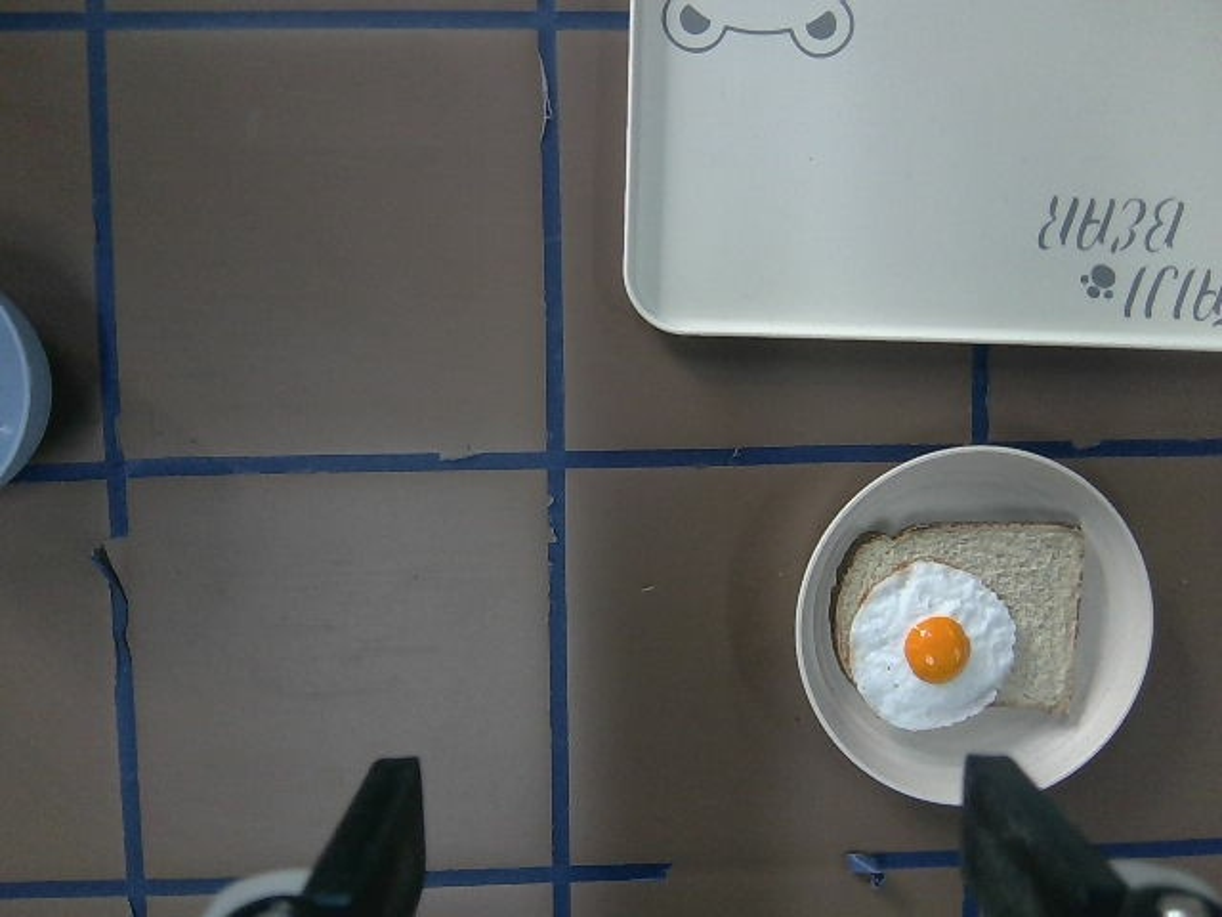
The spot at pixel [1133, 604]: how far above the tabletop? About 2.3 cm.
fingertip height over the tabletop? About 34.2 cm.
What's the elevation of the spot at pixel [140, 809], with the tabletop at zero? About 0.0 cm.
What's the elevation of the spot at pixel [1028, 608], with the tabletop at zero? About 1.9 cm.
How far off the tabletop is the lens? About 49.7 cm.
